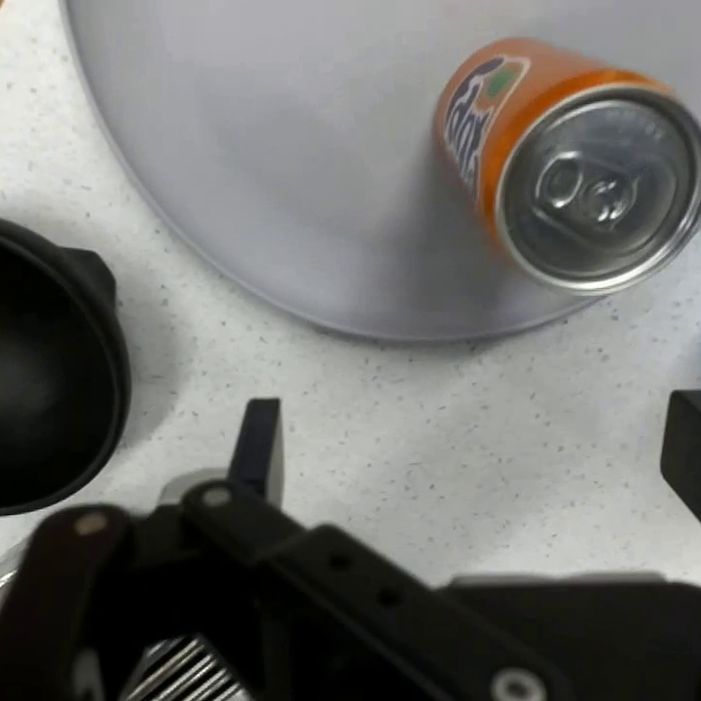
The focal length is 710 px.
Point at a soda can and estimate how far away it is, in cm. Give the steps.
Pixel: (570, 134)
Opposite edges: (532, 276), (601, 62)
Size in the image = √((601 − 532)² + (276 − 62)²) = 225 px
Actual size ≈ 5.4 cm
Distance from the camera = focal length × actual size ÷ size in the image = 710 × 5.4 ÷ 225 = 17.0 cm
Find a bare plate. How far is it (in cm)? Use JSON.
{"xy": [267, 95], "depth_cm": 26.6}
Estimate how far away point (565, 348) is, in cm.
31.3
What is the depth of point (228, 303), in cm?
30.6
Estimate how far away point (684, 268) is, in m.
0.297
